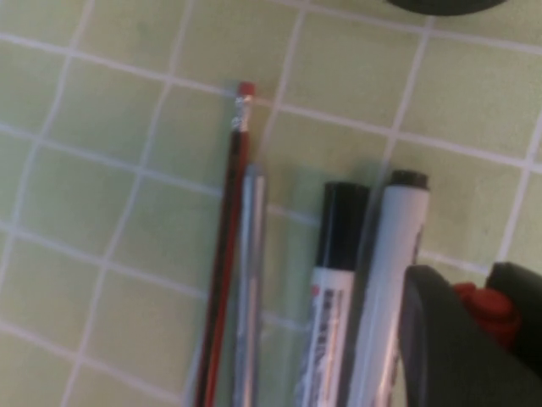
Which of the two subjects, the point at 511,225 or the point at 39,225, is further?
the point at 39,225

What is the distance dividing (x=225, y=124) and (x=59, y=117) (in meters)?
0.080

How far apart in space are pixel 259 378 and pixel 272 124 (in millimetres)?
105

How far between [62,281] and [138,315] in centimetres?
4.0

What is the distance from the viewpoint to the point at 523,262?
7.52 inches

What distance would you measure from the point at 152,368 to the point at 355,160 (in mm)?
121

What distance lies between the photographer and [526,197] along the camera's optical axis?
19.3 centimetres

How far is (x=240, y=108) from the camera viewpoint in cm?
21.7

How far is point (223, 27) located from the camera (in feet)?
0.742

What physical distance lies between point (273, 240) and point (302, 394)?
0.198 ft

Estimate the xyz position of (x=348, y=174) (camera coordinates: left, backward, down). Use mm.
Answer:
(-34, -208, -14)

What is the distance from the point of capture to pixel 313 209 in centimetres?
20.9

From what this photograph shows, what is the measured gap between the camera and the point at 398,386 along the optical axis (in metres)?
0.195

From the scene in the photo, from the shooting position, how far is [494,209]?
0.640ft

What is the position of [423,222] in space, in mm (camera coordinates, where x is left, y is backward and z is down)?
(-59, -191, 5)

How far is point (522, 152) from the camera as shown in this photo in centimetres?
19.5

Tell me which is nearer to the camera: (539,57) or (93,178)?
(539,57)

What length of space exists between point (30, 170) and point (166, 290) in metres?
0.087

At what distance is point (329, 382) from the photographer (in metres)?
0.188

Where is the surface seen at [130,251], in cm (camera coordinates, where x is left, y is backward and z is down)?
(5.8, -22.5, 1.9)
